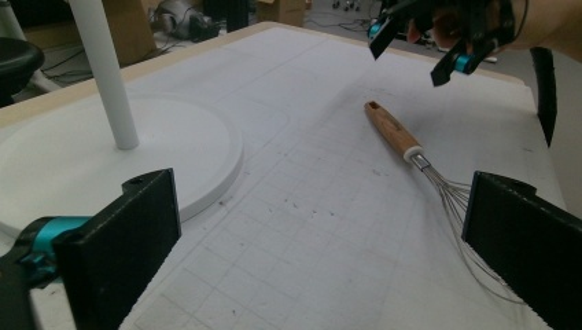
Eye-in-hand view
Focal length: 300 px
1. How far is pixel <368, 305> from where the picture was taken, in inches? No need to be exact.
Estimated at 7 inches.
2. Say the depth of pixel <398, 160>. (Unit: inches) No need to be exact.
Roughly 12 inches.
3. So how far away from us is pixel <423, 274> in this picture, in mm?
That's 204 millimetres.
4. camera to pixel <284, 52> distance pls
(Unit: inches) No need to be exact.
The depth is 22 inches.
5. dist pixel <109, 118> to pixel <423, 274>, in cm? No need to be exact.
roughly 27 centimetres
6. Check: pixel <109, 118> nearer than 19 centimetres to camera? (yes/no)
no
